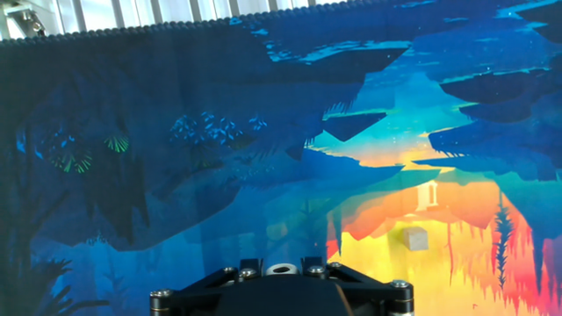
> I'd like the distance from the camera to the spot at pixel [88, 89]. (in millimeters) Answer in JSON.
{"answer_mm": 428}
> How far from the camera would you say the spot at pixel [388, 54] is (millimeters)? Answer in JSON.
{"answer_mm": 429}
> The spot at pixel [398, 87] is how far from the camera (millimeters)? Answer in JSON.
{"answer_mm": 432}
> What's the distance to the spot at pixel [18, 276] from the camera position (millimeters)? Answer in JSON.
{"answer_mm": 446}
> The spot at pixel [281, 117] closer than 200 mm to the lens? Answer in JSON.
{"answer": false}
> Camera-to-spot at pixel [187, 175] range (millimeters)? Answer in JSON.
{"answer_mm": 439}
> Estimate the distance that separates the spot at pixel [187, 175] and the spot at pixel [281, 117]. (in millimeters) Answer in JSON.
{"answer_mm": 123}
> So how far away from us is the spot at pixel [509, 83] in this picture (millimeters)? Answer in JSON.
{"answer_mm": 432}
